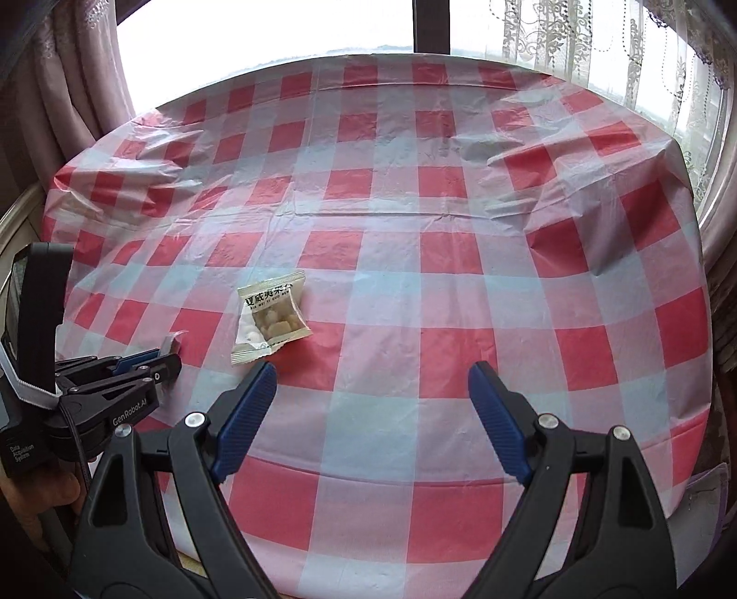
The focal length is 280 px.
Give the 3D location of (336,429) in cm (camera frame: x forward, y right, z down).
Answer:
(16.2, -2.3, 9.0)

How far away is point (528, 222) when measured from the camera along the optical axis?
0.858 ft

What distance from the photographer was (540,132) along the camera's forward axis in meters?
0.27

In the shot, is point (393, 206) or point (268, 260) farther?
point (393, 206)

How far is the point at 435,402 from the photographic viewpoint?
169mm

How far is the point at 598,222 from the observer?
20.0 cm

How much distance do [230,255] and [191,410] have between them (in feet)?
0.55

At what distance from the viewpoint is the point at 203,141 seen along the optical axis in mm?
405

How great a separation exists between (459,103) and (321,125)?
0.695 feet

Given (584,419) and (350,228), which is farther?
(350,228)

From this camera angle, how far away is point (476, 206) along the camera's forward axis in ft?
0.96

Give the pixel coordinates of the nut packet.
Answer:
(269, 315)

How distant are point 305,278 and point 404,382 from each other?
0.400ft

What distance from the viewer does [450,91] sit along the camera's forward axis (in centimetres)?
35.1

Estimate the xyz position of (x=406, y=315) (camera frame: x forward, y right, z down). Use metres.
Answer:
(0.215, 0.026, 0.022)

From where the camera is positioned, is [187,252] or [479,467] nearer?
[479,467]

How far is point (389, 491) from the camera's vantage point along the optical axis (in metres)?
0.13

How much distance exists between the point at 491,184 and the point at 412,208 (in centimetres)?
10.1
